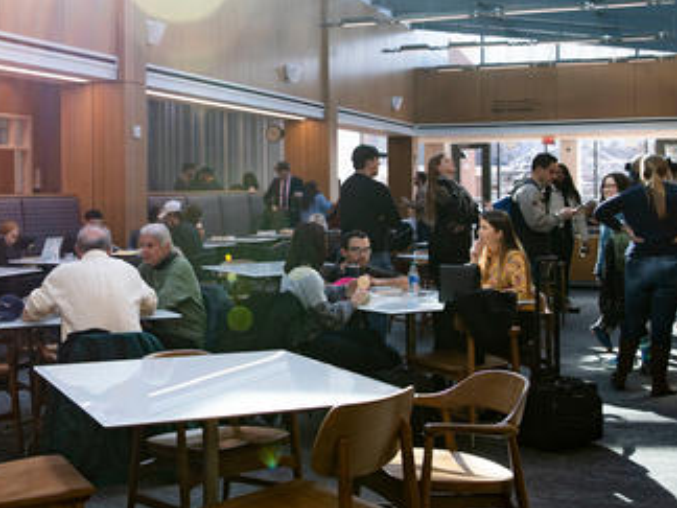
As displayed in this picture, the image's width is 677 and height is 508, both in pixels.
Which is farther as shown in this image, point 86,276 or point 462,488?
point 86,276

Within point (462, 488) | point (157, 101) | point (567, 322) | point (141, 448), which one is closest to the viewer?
point (462, 488)

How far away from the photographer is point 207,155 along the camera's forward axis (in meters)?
16.6

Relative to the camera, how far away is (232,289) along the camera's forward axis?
8.07 metres

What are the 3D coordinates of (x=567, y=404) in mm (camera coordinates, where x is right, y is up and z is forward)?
(1270, -839, 5595)

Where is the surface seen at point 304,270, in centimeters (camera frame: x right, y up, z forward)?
(-21, -9, 559)

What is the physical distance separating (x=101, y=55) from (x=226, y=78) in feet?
11.3

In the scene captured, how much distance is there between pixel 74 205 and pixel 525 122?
14187 millimetres

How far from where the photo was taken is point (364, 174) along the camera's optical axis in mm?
8621

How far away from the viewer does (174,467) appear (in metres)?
4.78

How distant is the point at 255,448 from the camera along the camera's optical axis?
13.3 feet

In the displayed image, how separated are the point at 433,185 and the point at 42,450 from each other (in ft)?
13.7

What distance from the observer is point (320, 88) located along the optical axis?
18.2 metres

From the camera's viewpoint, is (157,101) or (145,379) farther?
(157,101)

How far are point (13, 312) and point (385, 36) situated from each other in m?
17.5

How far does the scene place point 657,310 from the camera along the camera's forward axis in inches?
279

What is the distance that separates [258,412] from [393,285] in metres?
3.68

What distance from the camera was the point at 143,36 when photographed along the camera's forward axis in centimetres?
1173

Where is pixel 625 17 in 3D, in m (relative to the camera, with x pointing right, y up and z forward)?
(5.80, 4.84, 19.80)

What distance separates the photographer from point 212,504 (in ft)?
10.6

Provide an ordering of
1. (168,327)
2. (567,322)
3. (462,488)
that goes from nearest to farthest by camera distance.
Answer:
(462,488) < (168,327) < (567,322)

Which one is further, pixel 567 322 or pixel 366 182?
pixel 567 322

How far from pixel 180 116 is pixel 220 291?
1016 centimetres
